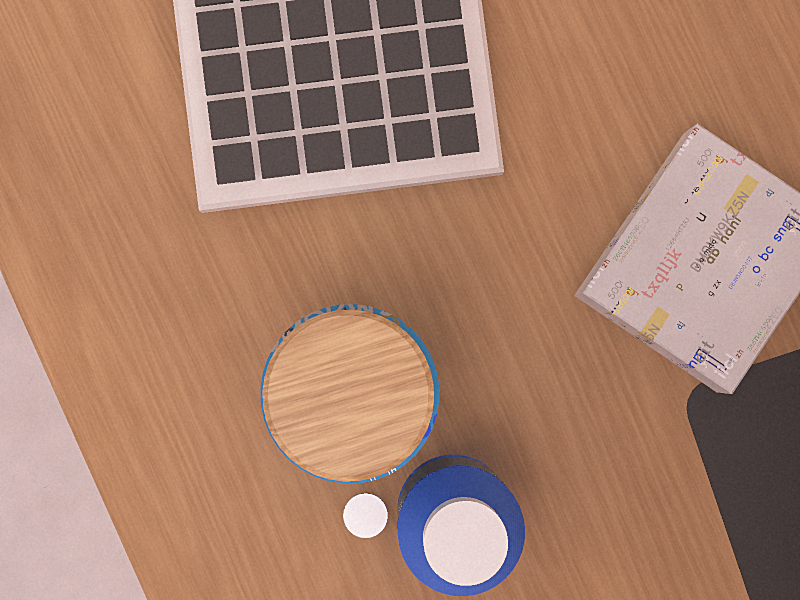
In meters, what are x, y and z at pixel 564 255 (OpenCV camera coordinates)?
(0.071, -0.019, 0.583)

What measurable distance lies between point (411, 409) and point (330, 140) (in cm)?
15.9

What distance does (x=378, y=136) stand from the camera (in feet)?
1.86

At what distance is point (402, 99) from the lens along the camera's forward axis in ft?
1.86

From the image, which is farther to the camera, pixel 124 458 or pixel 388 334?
pixel 124 458

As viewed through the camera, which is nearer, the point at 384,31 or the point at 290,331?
the point at 290,331

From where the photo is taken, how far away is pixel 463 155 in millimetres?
570

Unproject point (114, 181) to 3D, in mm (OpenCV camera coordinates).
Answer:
(-123, -51, 583)

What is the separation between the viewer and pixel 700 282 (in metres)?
0.55

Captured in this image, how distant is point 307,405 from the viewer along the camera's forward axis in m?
0.45

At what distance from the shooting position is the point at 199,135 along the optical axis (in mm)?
570

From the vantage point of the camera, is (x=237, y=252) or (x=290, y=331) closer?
(x=290, y=331)

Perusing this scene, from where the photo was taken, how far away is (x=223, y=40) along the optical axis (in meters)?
0.57

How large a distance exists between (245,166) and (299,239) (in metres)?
0.04

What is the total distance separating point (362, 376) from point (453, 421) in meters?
0.14

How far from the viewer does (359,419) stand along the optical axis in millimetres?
450

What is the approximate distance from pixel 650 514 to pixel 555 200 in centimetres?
14.1
